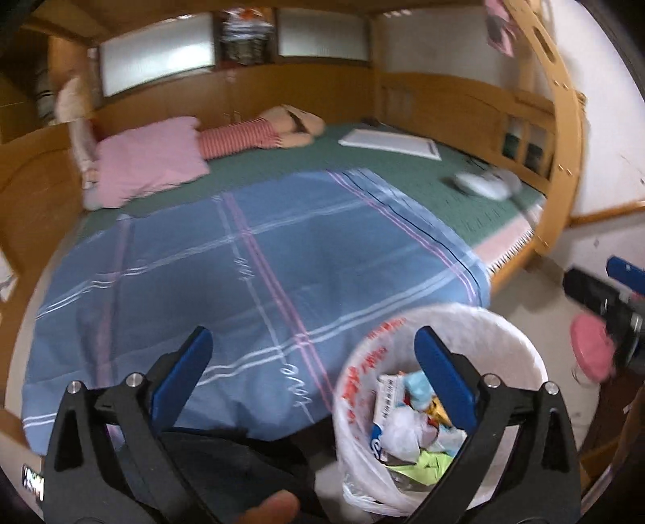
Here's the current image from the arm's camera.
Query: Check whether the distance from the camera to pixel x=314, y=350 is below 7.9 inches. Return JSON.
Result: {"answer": false}
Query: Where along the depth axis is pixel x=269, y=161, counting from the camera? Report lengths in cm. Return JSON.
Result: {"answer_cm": 96.2}
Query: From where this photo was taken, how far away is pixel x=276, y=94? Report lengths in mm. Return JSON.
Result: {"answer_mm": 1317}
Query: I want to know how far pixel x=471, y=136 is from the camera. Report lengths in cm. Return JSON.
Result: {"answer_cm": 102.4}
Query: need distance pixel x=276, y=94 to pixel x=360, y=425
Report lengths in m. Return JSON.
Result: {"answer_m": 1.669}
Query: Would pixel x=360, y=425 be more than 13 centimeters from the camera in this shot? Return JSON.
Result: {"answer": true}
